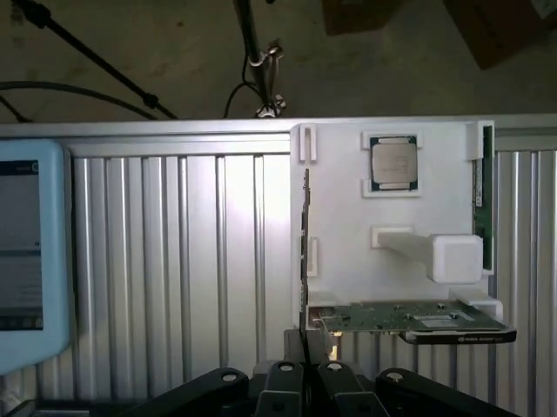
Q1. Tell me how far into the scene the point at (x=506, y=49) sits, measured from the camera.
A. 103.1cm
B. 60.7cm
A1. A.

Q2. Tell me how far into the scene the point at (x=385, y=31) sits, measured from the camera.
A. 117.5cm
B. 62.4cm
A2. A.

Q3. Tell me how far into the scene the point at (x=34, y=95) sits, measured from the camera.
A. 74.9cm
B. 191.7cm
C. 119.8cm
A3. C.

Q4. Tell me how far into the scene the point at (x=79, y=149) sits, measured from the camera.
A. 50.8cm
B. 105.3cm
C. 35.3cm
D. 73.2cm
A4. C.

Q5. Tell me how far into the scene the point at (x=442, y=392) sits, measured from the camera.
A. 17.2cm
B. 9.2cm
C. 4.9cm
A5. B.

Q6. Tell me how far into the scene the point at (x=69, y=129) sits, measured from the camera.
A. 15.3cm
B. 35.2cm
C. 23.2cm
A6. B.

